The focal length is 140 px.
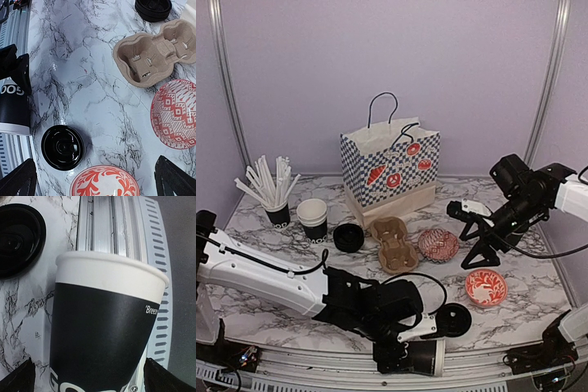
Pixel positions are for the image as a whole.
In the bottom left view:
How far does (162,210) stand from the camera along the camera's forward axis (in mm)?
183

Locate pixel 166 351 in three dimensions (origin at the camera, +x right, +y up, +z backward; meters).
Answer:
(0.092, -0.075, -0.157)

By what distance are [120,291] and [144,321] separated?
0.076 ft

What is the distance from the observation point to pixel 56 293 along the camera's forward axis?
80 millimetres

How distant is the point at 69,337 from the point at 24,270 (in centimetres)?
8.6

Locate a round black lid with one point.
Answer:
(7, 241)

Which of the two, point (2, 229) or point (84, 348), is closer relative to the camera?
point (84, 348)

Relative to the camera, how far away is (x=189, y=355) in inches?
6.49

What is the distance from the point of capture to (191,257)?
7.23 inches

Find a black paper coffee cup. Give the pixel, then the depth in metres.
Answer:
(105,331), 0.066 metres

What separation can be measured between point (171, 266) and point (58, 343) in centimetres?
17.1

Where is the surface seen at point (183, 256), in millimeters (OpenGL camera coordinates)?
(131, 56, -179)

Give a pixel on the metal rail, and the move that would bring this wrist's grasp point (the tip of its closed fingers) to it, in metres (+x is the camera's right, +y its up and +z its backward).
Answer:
[109,220], offset (0.023, 0.149, -0.070)

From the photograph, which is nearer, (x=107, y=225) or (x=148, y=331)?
(x=148, y=331)

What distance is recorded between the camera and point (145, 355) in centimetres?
15.0

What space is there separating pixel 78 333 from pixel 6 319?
102mm

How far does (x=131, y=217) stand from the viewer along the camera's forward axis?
16.8cm

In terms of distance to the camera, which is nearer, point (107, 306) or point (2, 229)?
point (107, 306)

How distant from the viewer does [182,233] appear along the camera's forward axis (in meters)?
0.186

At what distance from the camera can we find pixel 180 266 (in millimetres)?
175
